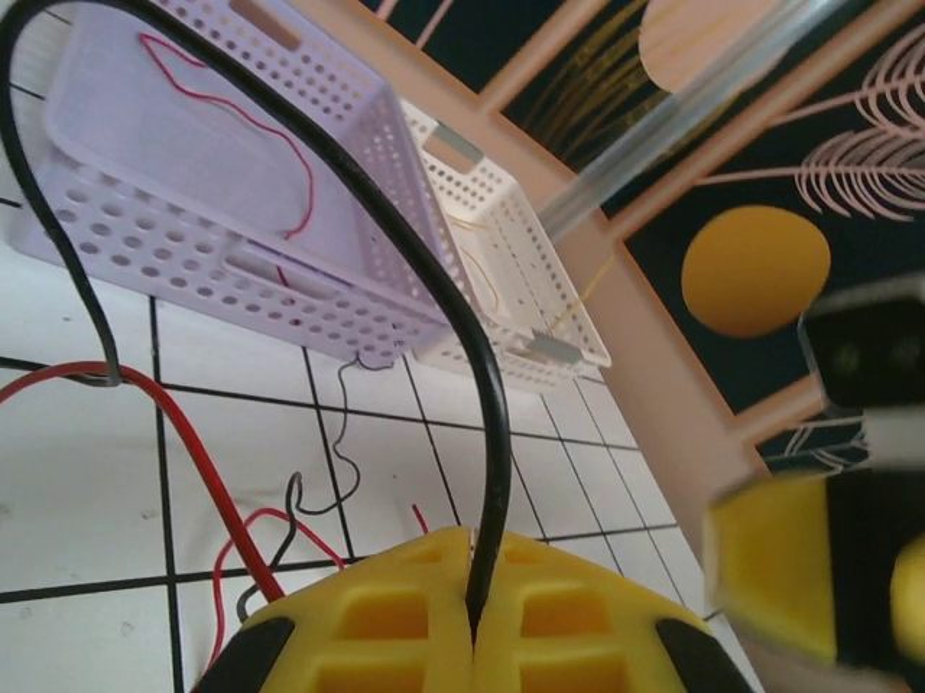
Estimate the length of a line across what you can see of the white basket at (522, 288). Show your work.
Actual size ≈ 31.3 cm
Opposite edges: (432, 119), (564, 381)
Apparent size = √((564 - 432)² + (381 - 119)²) = 293 px
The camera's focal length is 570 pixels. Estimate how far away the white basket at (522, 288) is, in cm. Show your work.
Distance from the camera = focal length × actual size / apparent size = 570 × 31.3 / 293 = 60.9 cm
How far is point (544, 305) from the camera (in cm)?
65.0
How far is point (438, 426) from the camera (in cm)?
45.0
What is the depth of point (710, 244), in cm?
78.4
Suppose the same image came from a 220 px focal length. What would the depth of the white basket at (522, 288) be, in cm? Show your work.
Distance from the camera = focal length × actual size / apparent size = 220 × 31.3 / 293 = 23.5 cm
